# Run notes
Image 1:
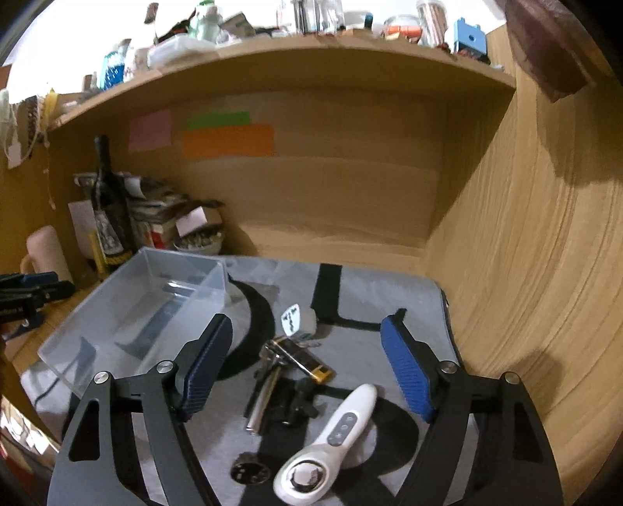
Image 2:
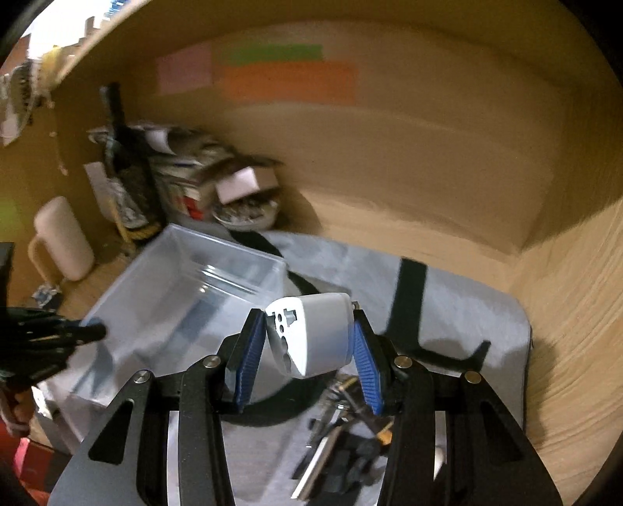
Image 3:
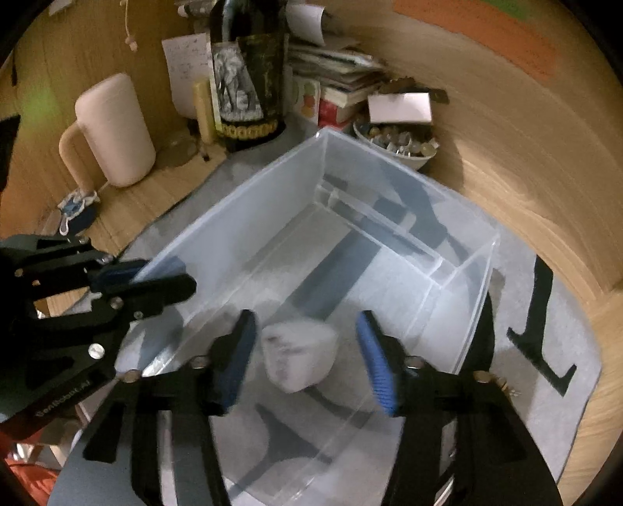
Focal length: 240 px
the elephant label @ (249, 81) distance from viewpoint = 0.173m
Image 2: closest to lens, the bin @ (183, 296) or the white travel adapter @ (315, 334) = the white travel adapter
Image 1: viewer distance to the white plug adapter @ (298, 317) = 0.288m
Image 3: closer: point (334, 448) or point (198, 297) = point (334, 448)
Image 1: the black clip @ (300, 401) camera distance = 0.209m
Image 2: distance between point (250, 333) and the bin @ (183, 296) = 0.235m
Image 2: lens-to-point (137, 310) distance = 0.236m
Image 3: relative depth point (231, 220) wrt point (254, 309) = -0.031m
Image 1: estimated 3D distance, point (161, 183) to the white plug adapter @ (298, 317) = 0.443m
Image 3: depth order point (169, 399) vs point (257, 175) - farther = point (257, 175)
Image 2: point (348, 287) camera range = 0.305m
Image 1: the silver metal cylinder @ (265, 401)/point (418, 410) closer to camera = point (418, 410)
